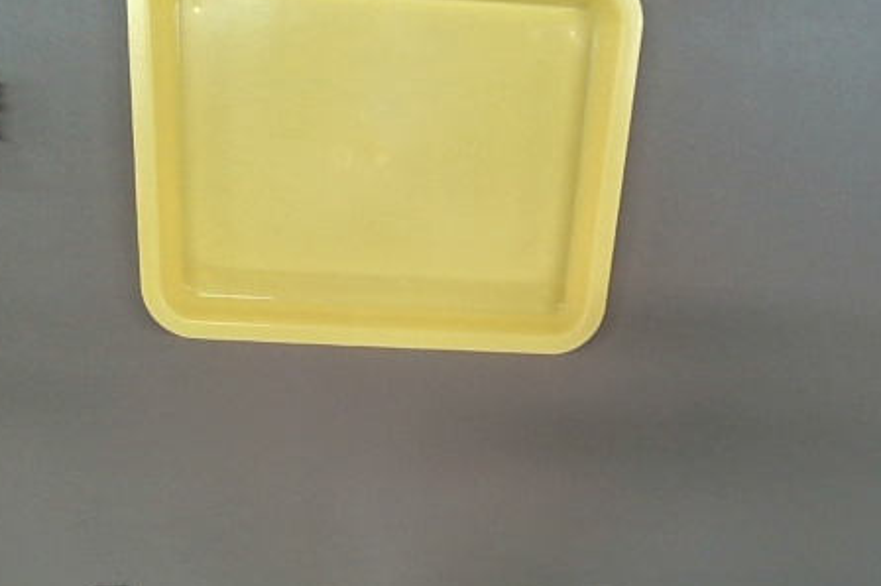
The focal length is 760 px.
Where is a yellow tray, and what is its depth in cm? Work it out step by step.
Pixel: (382, 134)
Edges: (135, 133), (622, 162)
Span in the image = √((622 − 135)² + (162 − 133)²) = 488 px
Real span ≈ 33.2 cm
Depth = focal length × real span ÷ span in the image = 760 × 33.2 ÷ 488 = 51.7 cm
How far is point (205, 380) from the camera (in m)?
0.587
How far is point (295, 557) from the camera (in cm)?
63.6
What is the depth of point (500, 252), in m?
0.566
